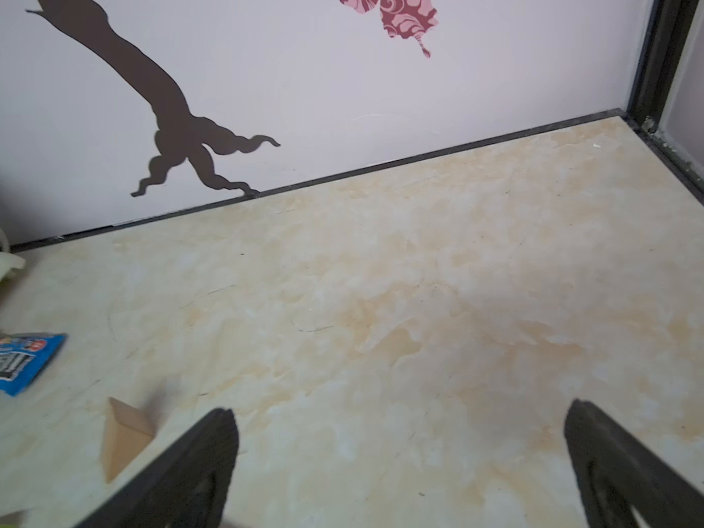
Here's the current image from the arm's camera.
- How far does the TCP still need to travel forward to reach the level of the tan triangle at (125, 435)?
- 11.2 cm
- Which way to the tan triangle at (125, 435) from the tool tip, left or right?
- Left
